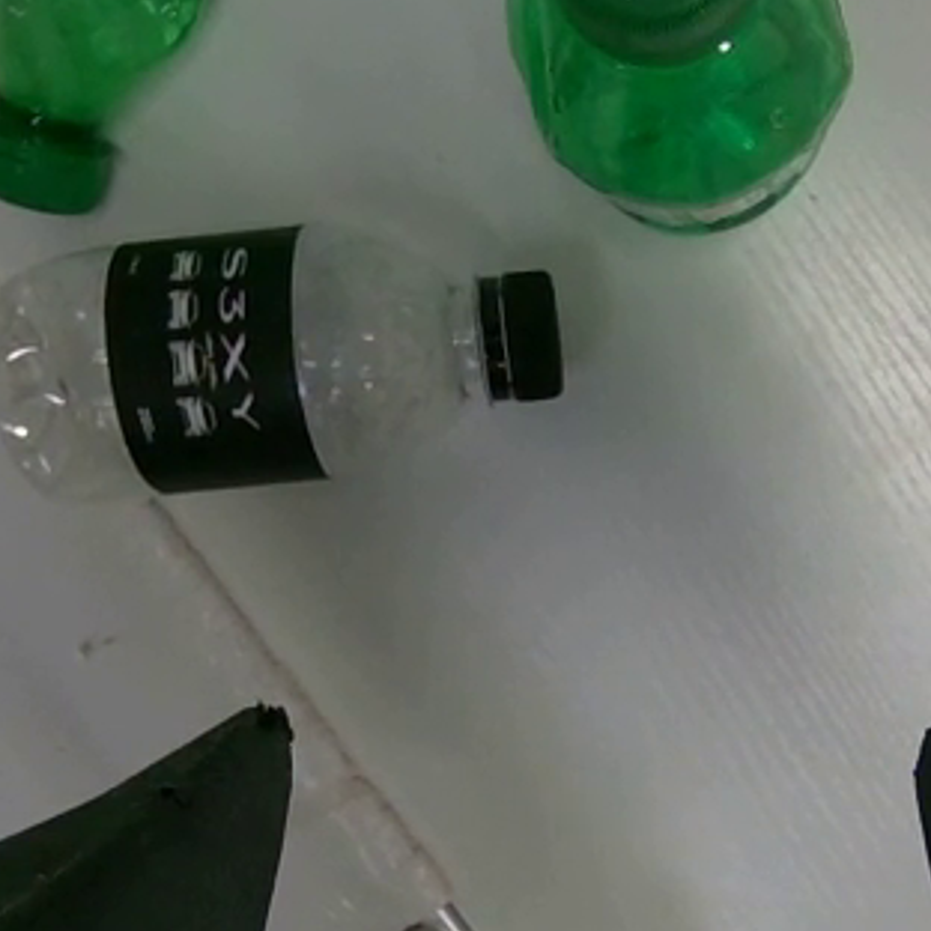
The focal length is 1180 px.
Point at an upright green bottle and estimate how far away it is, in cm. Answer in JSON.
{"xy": [675, 16], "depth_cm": 14.8}
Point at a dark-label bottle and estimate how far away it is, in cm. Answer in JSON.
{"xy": [261, 365], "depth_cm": 26.2}
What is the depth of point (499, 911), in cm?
34.9
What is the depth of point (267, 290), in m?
0.264
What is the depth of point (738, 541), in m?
0.319
